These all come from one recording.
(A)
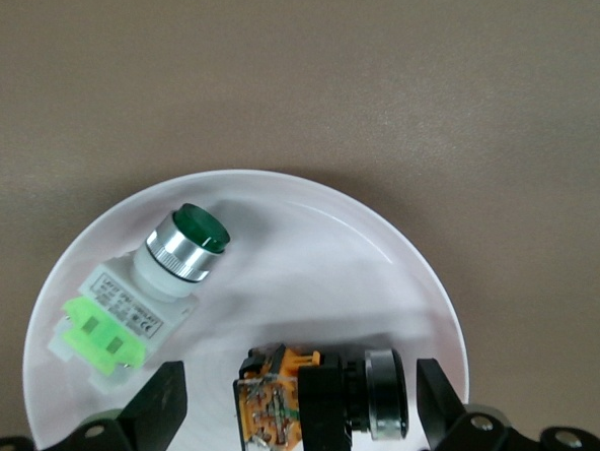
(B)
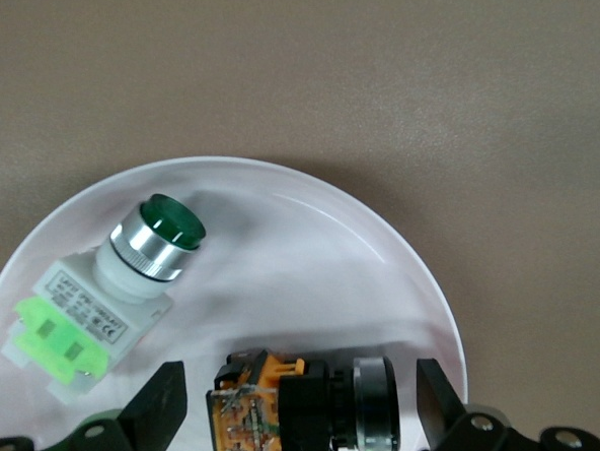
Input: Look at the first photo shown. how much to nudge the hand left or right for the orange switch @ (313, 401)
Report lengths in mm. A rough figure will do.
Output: About 6 mm right, I think.
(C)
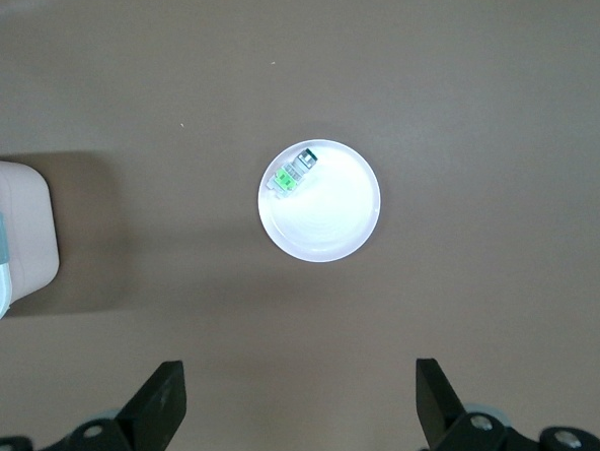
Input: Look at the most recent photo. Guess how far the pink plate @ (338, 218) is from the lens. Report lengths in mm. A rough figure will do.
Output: Estimated at 606 mm.
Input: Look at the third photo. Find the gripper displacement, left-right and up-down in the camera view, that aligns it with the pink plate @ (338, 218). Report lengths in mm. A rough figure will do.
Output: Roughly 34 mm right and 18 mm up.
